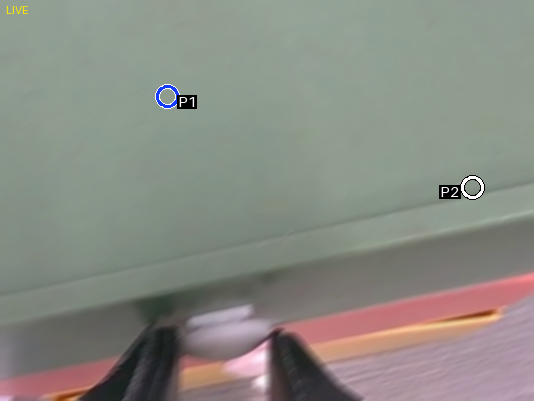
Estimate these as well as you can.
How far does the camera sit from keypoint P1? Approx. 128 mm
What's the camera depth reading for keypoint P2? Approx. 118 mm
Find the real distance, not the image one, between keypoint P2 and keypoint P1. Approx. 59 mm
